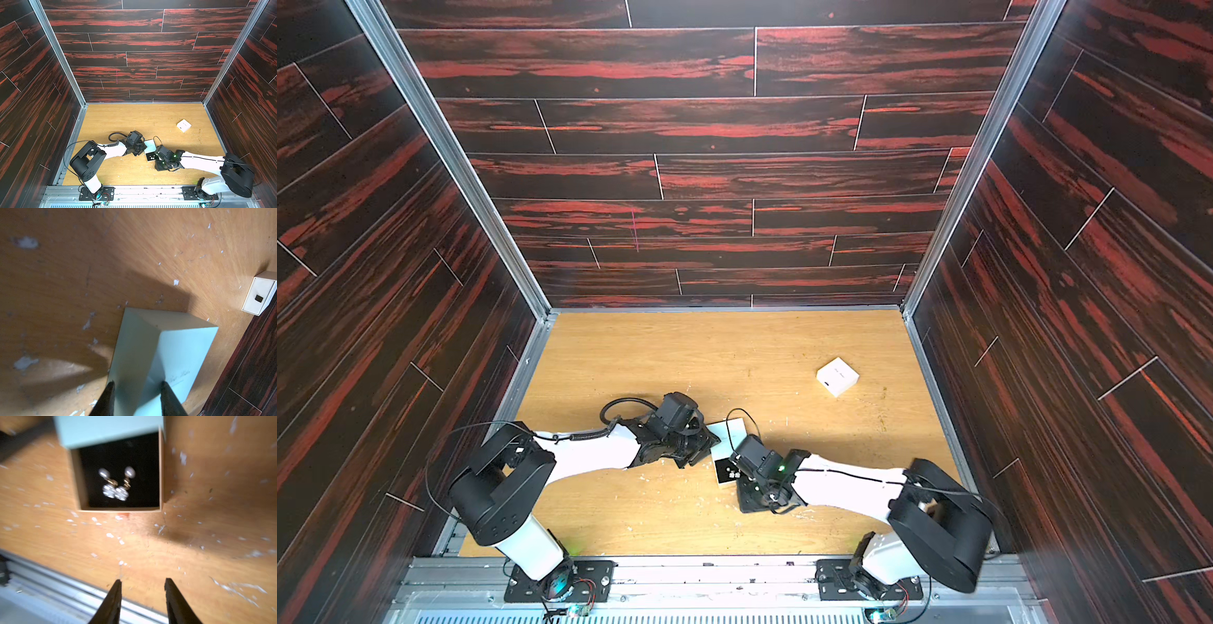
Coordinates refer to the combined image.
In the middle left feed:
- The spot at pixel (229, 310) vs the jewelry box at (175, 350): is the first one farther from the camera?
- Yes.
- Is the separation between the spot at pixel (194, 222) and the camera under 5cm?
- No.
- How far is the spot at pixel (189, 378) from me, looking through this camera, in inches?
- About 4.8in from the camera.
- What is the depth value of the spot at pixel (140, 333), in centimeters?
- Estimated at 7.8cm.
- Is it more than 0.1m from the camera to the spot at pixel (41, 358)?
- No.
